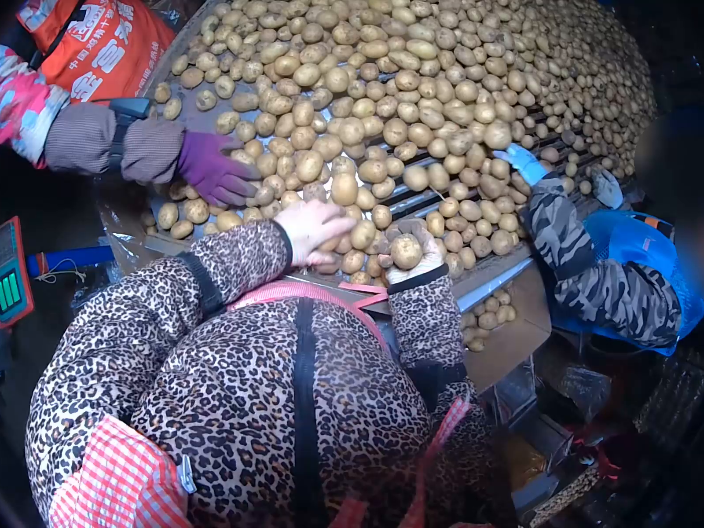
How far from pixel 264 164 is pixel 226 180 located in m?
0.080

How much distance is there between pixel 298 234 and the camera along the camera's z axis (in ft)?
1.301

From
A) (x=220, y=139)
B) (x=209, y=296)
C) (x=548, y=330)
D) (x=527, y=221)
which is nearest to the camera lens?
(x=209, y=296)

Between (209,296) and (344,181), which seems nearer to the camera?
(209,296)

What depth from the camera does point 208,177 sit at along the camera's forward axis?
37.2 centimetres

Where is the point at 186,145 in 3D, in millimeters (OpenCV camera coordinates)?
(-244, -177, 319)

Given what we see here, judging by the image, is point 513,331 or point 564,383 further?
point 564,383

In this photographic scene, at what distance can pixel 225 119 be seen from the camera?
0.421 meters

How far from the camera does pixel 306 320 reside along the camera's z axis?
272mm

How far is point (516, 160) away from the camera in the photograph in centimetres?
43.2

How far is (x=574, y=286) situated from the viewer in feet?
1.163

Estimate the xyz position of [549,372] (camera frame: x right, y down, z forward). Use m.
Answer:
(1.421, 0.772, 1.444)

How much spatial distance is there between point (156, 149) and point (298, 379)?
36.0 cm

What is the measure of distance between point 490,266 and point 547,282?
17.4cm

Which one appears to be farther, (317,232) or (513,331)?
(513,331)

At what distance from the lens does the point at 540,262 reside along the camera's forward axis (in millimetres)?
496

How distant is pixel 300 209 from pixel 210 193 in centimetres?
15.8

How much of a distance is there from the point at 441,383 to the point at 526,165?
43.1cm

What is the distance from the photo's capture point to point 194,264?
0.289 m

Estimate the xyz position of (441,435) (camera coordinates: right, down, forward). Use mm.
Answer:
(55, 105, 136)

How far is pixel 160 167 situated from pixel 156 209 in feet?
0.637

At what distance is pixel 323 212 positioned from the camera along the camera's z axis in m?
0.417

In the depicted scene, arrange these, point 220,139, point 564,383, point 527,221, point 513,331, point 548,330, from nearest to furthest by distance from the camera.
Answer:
1. point 220,139
2. point 527,221
3. point 548,330
4. point 513,331
5. point 564,383
